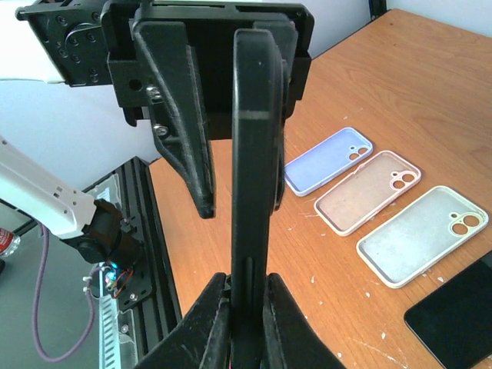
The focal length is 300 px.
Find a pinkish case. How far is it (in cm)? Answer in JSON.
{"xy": [367, 191], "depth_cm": 45.6}
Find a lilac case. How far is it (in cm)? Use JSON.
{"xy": [329, 161], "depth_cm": 51.8}
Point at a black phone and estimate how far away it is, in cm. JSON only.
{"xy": [250, 154], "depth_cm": 5.8}
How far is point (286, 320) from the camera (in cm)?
6.1
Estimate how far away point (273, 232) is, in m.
0.487
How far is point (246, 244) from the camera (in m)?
0.065
